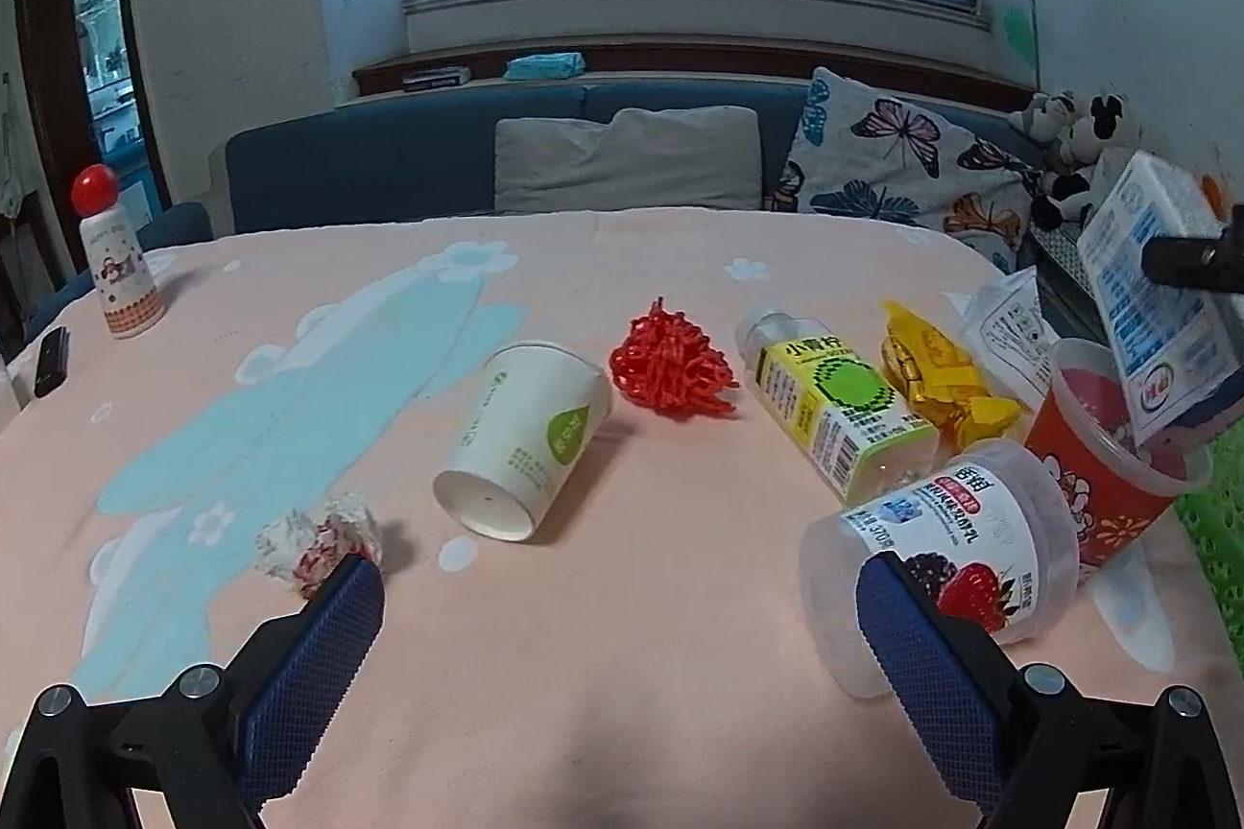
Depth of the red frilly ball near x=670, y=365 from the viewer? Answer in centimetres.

32.3 centimetres.

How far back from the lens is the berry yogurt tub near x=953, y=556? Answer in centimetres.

17.1 centimetres.

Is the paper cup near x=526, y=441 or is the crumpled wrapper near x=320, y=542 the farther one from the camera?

The paper cup.

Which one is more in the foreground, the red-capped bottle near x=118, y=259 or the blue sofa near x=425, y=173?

The red-capped bottle.

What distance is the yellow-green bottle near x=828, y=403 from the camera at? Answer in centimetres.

28.7 centimetres.

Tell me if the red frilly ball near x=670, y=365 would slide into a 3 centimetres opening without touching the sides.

No.

